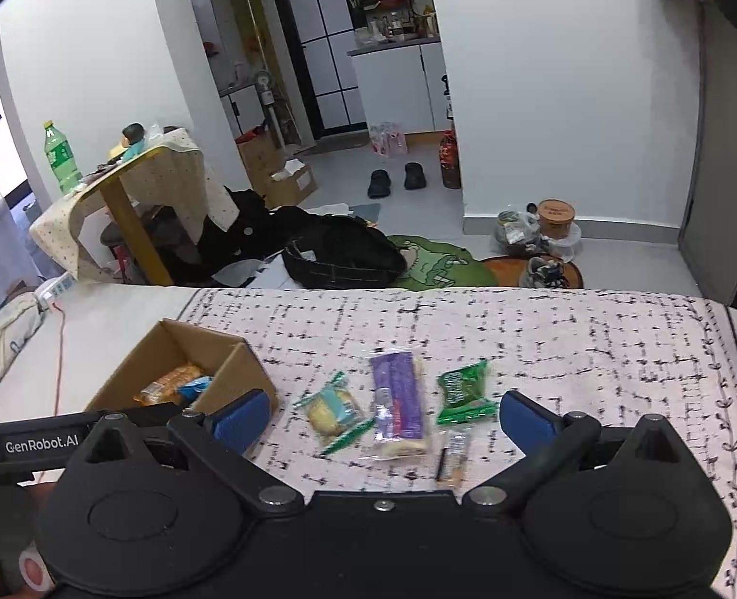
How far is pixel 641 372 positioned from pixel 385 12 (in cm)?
290.6

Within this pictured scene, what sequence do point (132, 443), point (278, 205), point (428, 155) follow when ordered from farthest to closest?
point (428, 155)
point (278, 205)
point (132, 443)

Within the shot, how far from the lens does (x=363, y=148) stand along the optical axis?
2545mm

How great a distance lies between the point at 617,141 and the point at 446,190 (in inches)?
35.28

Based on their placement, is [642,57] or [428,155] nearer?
[642,57]

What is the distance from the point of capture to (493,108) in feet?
3.364

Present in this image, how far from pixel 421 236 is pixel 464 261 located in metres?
0.263

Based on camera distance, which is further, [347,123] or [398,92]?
[347,123]

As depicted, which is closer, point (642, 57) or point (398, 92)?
point (642, 57)

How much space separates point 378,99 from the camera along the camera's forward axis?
222.7 centimetres

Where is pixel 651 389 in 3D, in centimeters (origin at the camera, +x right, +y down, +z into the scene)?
(26.3, 8.3, 24.8)

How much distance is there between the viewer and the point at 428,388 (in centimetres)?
34.0

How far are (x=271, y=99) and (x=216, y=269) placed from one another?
1.966m

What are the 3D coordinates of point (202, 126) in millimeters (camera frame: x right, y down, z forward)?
(-803, -828, 1440)

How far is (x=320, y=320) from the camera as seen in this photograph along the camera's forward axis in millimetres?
456

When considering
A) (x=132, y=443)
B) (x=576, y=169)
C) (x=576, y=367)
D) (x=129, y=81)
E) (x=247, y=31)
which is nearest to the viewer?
(x=132, y=443)

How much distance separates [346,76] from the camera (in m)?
2.622

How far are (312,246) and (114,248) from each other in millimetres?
1021

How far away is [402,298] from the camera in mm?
446

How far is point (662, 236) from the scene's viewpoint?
1.035 meters

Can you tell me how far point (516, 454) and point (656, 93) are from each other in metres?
1.252

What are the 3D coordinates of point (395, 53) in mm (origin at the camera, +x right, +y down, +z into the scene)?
(161, -1624, 1961)

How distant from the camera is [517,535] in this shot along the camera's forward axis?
0.044 m
